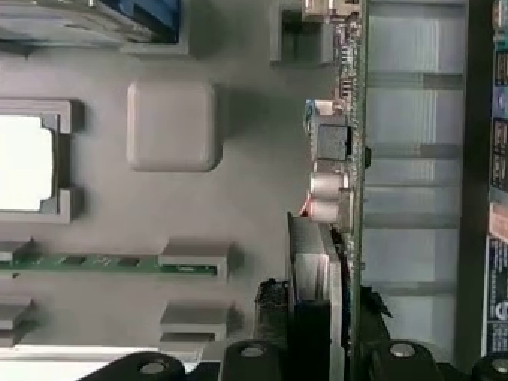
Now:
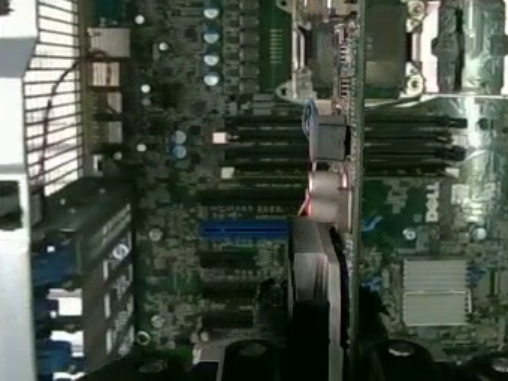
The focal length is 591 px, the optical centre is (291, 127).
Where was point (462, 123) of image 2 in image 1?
out of view
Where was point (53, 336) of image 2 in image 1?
out of view
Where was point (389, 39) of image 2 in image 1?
out of view
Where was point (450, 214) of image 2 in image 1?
out of view
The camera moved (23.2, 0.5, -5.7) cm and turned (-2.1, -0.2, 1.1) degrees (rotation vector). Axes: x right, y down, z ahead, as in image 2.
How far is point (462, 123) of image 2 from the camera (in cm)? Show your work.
In image 1: out of view, so can't triangulate
Estimated depth ~ 37.5 cm
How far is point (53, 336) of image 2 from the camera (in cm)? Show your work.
In image 1: out of view, so can't triangulate
Estimated depth ~ 27.0 cm
